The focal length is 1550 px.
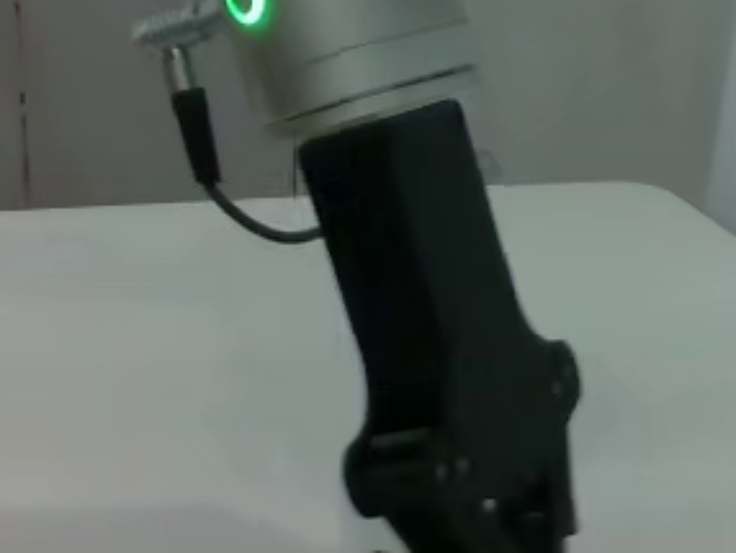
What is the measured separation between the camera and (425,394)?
1.199 feet

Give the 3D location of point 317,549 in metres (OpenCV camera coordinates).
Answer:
(-0.017, 0.092, 0.528)

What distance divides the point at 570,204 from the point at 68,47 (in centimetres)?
108.0

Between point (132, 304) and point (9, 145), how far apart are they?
1192mm

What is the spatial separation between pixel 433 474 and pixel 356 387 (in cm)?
28.5

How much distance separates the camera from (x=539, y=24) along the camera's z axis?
130.8cm

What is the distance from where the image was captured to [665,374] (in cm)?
67.0

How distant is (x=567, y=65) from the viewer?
49.91 inches

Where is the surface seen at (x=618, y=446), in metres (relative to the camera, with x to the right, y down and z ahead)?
(0.098, 0.067, 0.606)

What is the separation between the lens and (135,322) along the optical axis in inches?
26.98

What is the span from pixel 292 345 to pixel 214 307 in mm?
50

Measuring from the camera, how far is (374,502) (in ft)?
1.207

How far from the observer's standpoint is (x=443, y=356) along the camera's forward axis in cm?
36.1

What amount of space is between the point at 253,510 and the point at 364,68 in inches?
9.38

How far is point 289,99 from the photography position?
0.357 metres

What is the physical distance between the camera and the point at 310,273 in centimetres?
74.8

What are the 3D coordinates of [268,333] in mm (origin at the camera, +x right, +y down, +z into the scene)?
(-43, 25, 684)
